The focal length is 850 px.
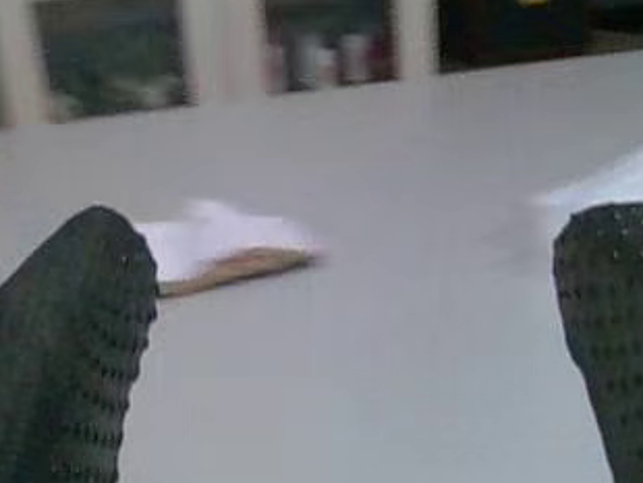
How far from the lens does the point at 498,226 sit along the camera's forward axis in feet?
1.496

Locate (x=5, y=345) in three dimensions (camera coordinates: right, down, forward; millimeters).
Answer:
(-27, 9, 70)

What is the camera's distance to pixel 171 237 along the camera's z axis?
1.517 feet

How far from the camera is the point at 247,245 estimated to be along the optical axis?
0.451m

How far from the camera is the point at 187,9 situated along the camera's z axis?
1156mm

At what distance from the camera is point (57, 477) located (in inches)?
2.63

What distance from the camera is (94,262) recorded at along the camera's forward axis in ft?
0.270

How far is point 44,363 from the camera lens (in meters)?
0.069

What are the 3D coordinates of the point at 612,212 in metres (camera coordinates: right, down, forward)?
(0.032, -0.003, 0.093)

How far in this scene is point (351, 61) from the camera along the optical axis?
1.306 m

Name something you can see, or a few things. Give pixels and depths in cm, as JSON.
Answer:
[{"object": "white cabinet", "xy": [208, 13], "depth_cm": 116.8}, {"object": "tissue", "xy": [222, 243], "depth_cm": 45.5}]

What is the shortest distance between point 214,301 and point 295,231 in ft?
0.286
